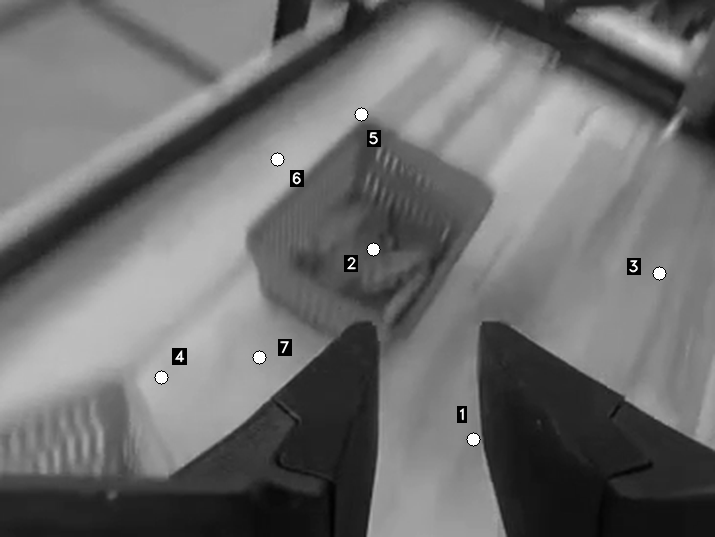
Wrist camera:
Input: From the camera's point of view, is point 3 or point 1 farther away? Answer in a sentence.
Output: Point 3 is farther.
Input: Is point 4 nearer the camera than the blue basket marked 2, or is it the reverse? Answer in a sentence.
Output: That's point 4.
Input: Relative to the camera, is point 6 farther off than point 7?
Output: yes
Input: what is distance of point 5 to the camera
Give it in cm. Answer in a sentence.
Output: I'd say 56.1 cm.
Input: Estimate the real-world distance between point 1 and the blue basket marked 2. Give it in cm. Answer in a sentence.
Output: My estimate is 14.8 cm.
